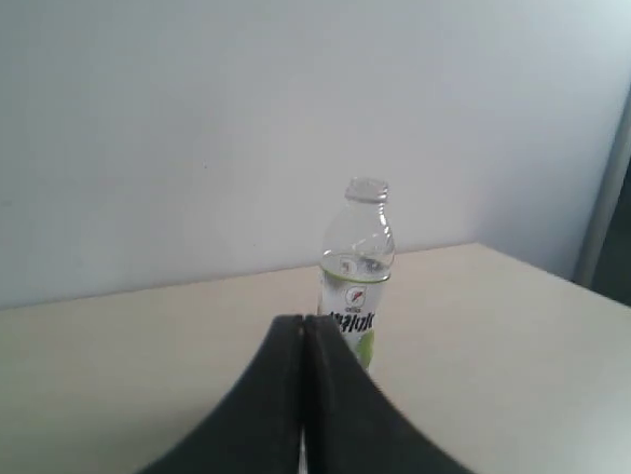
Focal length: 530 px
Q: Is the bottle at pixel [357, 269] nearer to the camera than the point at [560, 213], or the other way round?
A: the bottle at pixel [357, 269]
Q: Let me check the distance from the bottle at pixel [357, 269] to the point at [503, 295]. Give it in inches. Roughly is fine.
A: ~16 inches
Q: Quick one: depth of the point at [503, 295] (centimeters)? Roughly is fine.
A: ~82 centimeters
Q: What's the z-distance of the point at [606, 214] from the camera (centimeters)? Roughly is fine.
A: ~126 centimeters
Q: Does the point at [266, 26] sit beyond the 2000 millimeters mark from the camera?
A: nope
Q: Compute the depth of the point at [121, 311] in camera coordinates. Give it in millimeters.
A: ~645 millimeters
